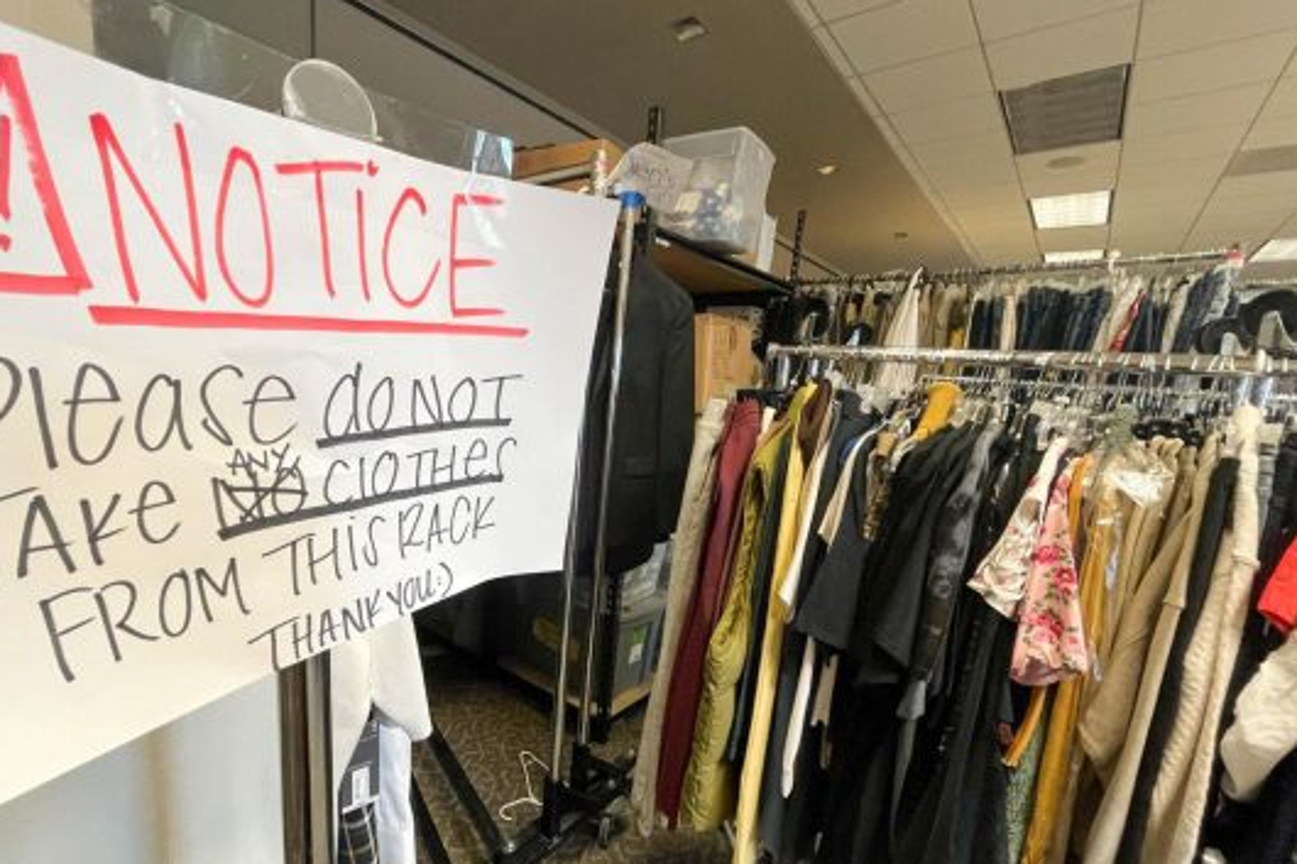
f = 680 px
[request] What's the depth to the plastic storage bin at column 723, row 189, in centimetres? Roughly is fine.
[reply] 179
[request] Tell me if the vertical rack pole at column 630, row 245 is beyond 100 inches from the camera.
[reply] nope
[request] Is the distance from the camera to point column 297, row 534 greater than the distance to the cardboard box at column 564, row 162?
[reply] nope
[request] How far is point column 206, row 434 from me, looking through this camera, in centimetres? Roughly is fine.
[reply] 59
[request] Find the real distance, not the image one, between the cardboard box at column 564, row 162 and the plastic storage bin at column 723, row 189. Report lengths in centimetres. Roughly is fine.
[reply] 42
